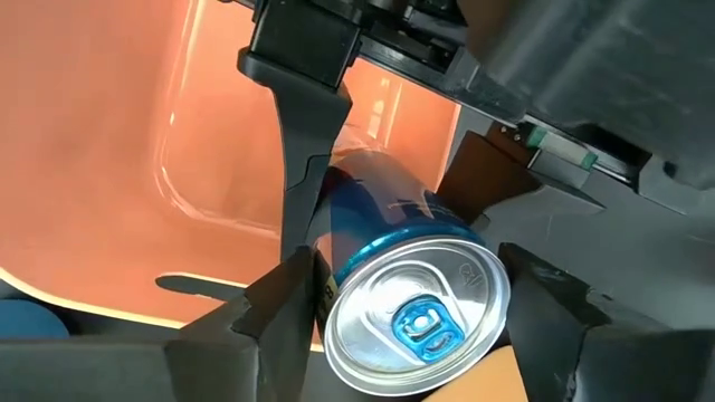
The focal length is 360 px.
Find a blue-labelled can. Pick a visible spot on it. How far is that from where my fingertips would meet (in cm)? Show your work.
Where the fingertips would meet: pixel (397, 264), depth ≈ 10.9 cm
Blue-labelled can: pixel (413, 312), depth ≈ 9.2 cm
Forward = object depth − fingertip depth = 9.2 − 10.9 = -1.7 cm
Right of the fingertips ≈ 0.3 cm
Down from the fingertips ≈ 0.9 cm
Straight-line distance = √(forward² + right² + down²) = √((-1.7)² + 0.3² + 0.9²) = 1.9 cm
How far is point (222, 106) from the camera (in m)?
0.231
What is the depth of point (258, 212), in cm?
24.2
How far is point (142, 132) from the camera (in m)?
0.205
